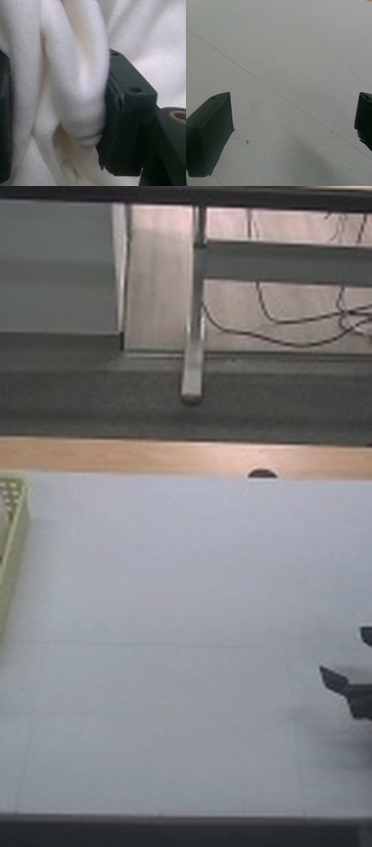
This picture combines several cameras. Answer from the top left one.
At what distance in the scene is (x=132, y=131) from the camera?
9.1cm

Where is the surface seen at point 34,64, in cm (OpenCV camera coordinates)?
(-1.8, -0.9, 9.1)

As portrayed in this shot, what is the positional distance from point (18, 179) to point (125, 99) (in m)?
0.043

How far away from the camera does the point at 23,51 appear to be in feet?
0.292

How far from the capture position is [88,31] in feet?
0.312

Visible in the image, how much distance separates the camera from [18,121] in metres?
0.093

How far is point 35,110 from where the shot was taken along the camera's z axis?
94mm

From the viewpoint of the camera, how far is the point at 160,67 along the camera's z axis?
0.126m

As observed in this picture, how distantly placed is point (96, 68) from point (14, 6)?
1.20 inches

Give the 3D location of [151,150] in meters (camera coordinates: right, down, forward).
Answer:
(0.016, 0.016, 0.088)

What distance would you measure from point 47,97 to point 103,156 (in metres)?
0.025

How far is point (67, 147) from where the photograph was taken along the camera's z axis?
10.5cm

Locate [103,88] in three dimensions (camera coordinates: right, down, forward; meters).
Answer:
(0.003, -0.001, 0.093)

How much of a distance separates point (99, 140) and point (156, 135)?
0.021 m

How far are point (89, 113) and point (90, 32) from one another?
0.081ft

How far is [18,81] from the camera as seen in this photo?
9.1 cm

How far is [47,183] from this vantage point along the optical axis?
9.7 cm
